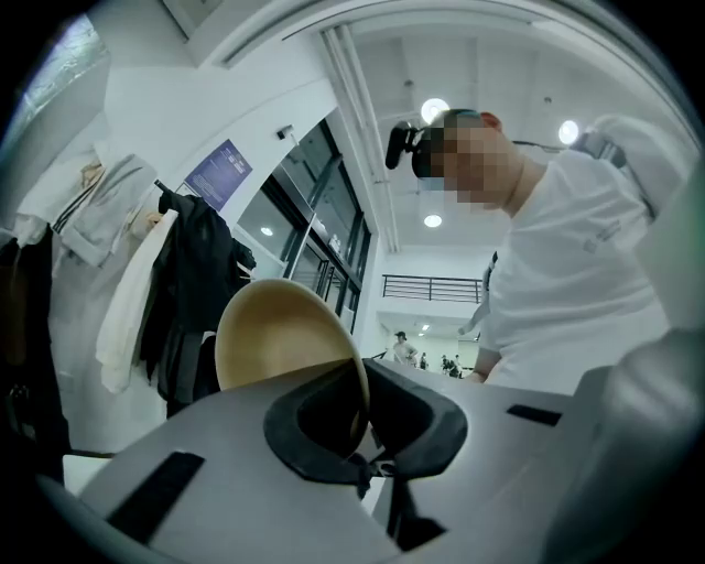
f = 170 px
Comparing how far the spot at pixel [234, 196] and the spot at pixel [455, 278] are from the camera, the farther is the spot at pixel [455, 278].
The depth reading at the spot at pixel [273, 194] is 1.64 m.
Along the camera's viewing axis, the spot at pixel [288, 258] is 2.01 m out.
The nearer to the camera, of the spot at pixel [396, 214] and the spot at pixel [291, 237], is the spot at pixel [291, 237].
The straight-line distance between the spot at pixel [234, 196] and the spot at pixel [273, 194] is 0.85 m.
